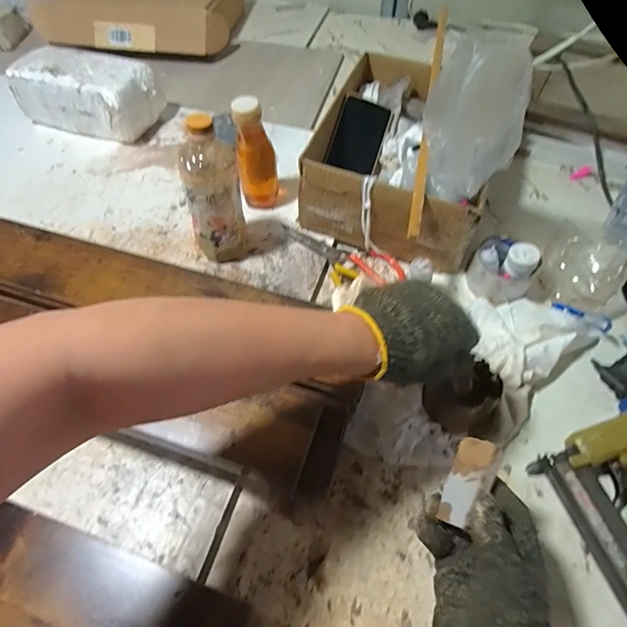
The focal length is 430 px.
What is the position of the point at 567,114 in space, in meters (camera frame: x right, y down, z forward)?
(0.442, -0.346, 0.746)

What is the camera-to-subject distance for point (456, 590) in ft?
1.04

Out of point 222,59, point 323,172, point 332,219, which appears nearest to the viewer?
point 323,172

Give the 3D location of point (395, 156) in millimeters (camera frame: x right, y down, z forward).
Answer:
(125, -240, 653)

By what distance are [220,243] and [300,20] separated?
31.77 inches

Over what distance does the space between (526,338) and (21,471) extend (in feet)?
1.76

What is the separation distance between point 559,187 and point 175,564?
31.13 inches

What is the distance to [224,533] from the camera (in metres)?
0.43

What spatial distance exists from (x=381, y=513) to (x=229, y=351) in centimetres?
29.5

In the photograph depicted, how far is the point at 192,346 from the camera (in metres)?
0.23

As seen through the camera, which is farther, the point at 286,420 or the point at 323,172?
the point at 323,172

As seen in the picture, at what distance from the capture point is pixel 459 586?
0.32 meters

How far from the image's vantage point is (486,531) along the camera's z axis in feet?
0.99

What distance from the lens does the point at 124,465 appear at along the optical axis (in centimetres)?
46.1

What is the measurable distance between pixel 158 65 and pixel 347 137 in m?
0.55

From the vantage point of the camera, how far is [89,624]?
1.175 feet

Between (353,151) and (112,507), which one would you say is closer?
(112,507)

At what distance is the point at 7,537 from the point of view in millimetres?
399

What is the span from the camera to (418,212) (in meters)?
0.50

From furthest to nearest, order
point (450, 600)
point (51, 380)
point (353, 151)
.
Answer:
point (353, 151)
point (450, 600)
point (51, 380)

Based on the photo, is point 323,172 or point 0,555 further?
point 323,172

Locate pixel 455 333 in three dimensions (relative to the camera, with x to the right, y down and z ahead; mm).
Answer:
(116, 16, 350)

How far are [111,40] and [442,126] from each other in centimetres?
81.7
